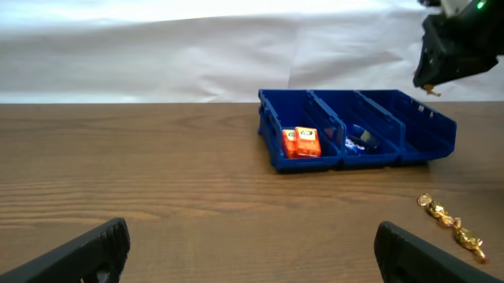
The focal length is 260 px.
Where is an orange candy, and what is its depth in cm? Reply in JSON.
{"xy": [307, 134], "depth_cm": 40.6}
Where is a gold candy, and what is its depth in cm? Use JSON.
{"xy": [468, 239], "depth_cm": 29.6}
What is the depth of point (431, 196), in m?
0.37
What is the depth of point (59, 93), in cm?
55.7
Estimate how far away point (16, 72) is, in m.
0.52
